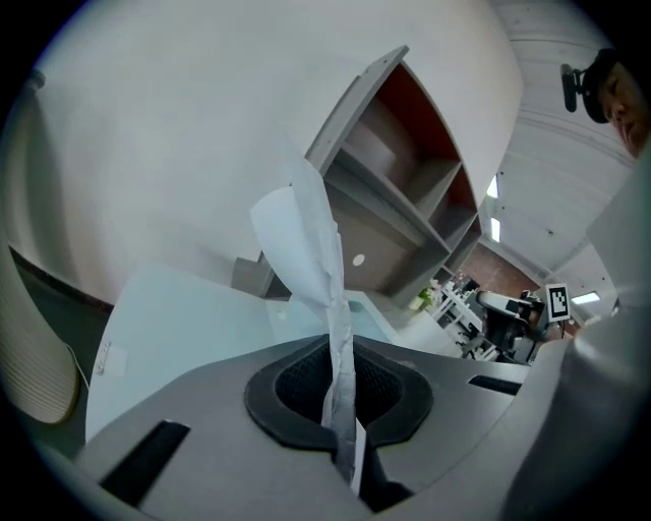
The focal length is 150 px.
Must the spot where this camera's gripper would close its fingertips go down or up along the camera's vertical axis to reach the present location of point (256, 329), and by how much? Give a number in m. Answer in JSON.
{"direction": "down", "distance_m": 0.068}

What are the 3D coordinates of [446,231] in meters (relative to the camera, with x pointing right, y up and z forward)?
(0.520, 0.127, 0.569)

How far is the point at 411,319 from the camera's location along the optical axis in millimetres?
651

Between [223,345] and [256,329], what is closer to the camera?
[223,345]

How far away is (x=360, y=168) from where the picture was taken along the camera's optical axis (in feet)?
0.87

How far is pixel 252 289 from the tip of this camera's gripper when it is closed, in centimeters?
28.4

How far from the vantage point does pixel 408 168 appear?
1.347 ft

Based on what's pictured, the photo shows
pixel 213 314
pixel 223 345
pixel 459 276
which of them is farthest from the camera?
pixel 459 276

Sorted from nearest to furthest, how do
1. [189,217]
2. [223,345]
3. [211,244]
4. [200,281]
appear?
1. [223,345]
2. [200,281]
3. [189,217]
4. [211,244]

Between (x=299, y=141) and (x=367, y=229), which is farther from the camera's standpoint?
(x=367, y=229)

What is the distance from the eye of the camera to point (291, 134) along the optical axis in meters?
0.28

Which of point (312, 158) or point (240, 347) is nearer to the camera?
point (240, 347)

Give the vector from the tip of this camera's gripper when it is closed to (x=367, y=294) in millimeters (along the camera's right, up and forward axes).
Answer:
(164, -91, 519)

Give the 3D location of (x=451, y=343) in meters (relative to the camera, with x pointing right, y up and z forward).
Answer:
(0.700, -0.469, 0.666)

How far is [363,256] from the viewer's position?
1.819 feet

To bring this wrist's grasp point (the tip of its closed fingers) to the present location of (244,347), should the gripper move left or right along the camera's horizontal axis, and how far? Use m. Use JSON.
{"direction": "left", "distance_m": 0.136}

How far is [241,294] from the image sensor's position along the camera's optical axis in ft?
0.93

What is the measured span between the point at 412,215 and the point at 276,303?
1.349ft

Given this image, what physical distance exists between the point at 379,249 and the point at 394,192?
0.979ft

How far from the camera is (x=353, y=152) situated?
0.22 meters

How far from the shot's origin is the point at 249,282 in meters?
0.34

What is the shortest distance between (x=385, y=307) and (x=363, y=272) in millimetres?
182

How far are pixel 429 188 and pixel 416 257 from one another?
0.37 meters

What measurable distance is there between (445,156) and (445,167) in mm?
35

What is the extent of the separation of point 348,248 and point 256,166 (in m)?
0.35

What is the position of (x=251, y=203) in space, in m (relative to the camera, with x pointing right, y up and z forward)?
(-0.179, 0.137, 0.333)

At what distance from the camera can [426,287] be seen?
65.9 centimetres
